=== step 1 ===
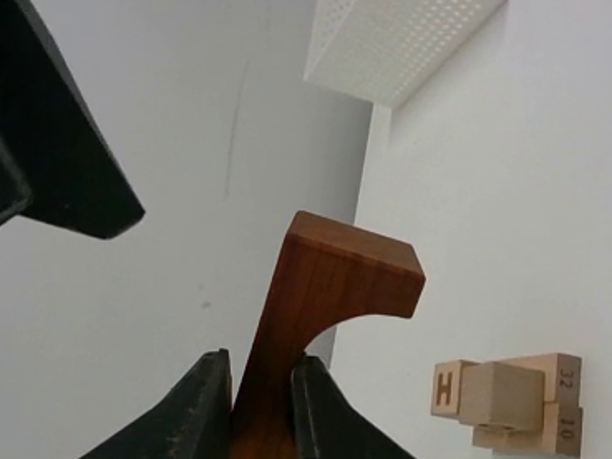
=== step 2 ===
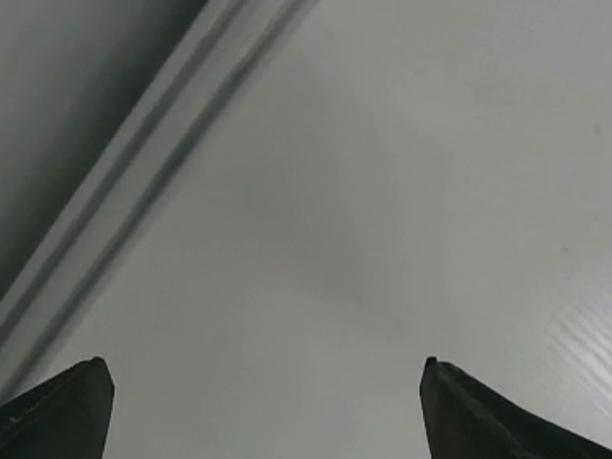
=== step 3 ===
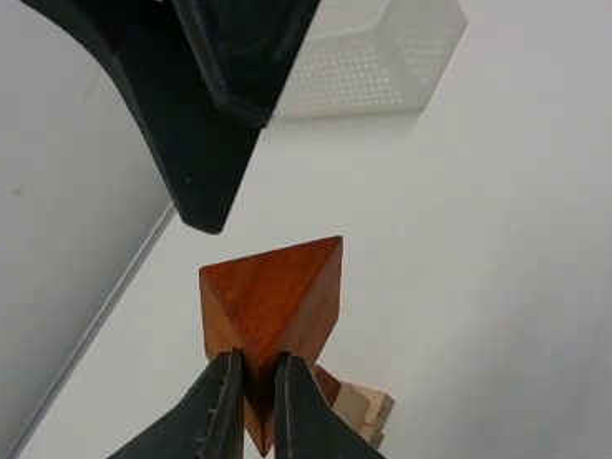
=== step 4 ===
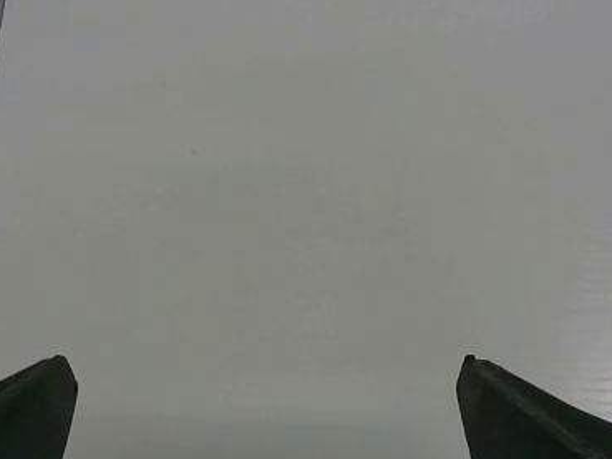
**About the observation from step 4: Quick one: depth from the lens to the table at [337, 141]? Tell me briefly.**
It's roughly 0.358 meters from the lens.

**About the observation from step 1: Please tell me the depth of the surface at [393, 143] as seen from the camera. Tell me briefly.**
Depth: 0.668 meters.

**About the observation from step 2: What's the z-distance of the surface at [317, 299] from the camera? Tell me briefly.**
Roughly 0.312 meters from the viewpoint.

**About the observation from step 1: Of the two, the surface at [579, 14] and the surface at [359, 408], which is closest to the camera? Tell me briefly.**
Going with the surface at [579, 14].

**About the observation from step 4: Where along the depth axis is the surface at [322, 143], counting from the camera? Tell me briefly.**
It's about 0.360 meters away.

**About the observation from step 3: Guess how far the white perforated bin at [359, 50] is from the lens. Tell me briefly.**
Its depth is about 0.593 meters.

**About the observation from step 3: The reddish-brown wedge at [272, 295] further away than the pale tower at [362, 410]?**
No.

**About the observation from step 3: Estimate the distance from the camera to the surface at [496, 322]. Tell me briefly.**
0.440 meters, roughly.

